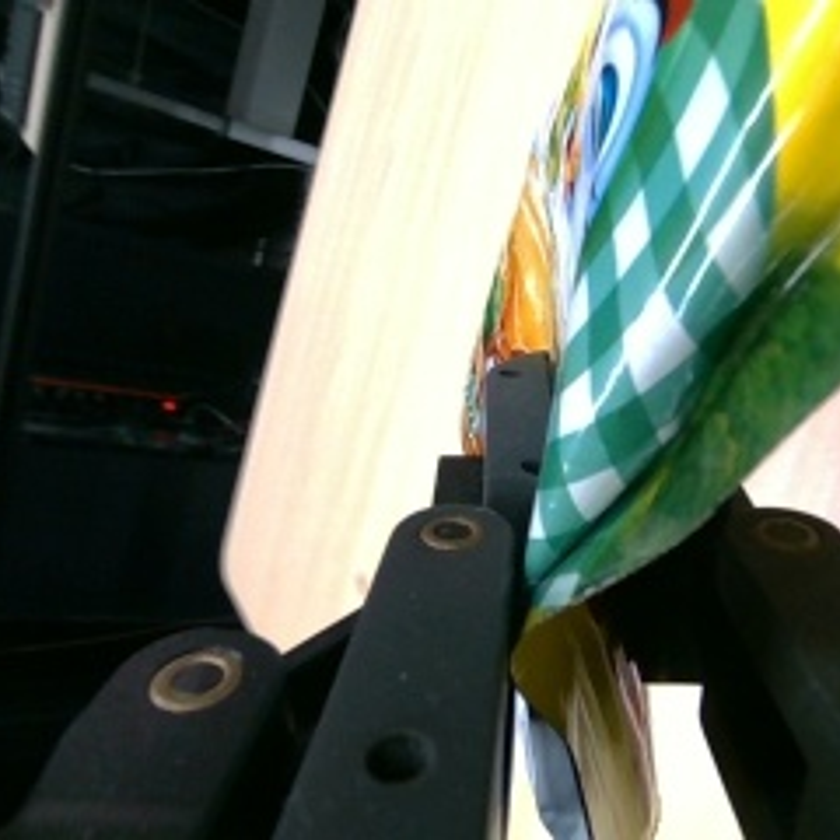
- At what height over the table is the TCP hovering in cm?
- about 12.8 cm
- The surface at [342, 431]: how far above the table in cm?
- about 0.0 cm
